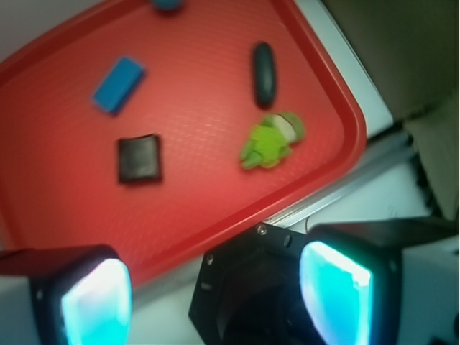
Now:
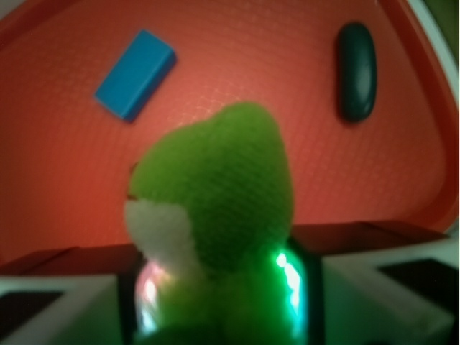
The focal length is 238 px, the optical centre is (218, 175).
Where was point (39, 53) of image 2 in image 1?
[50, 73]
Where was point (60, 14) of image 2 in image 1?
[65, 46]
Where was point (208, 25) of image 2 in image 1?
[166, 50]
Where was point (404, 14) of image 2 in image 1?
[300, 31]
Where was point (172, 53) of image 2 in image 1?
[143, 69]
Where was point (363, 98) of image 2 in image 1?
[268, 90]
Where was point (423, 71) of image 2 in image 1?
[317, 69]
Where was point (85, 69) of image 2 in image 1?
[84, 82]
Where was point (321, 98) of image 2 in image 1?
[245, 93]
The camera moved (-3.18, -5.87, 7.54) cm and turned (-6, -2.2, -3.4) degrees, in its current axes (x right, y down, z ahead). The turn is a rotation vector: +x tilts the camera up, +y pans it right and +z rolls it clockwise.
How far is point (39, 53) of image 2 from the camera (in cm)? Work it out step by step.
Match in image 1: (50, 73)
Lens distortion: too large to triangulate
Depth ~ 17.7 cm
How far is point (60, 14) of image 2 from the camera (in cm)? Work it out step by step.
Match in image 1: (65, 46)
Lens distortion: too large to triangulate
Depth ~ 17.5 cm
